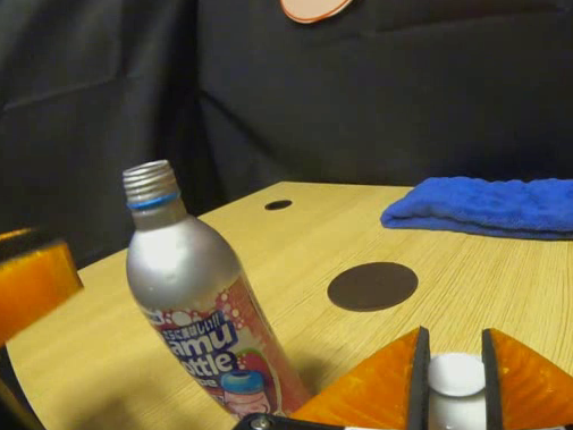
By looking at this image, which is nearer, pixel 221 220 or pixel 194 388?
pixel 194 388

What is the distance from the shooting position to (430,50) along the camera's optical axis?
481 mm

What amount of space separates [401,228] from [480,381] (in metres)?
0.394

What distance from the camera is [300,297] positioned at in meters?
0.380

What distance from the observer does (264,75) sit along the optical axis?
81.3 cm

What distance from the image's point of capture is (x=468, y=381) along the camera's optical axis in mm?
106

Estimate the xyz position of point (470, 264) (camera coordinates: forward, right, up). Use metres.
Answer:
(0.344, 0.189, -0.064)

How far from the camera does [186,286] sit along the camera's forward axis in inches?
6.26

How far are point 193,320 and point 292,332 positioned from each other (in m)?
0.184

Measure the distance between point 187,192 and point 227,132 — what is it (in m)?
0.223

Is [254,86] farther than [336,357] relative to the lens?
Yes

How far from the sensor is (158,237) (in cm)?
16.4

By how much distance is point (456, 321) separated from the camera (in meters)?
0.268

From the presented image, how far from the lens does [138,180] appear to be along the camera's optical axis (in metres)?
0.159

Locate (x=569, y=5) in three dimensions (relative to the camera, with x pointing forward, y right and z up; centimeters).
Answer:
(28.6, 33.3, 31.8)

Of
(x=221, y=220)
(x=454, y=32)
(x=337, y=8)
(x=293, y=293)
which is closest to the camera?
(x=293, y=293)

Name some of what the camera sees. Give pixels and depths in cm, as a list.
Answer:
- dark round coaster [372,286]: 36.3 cm
- teacup lid [457,379]: 10.9 cm
- folded blue towel [516,207]: 38.7 cm

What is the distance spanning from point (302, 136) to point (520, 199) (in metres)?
0.506
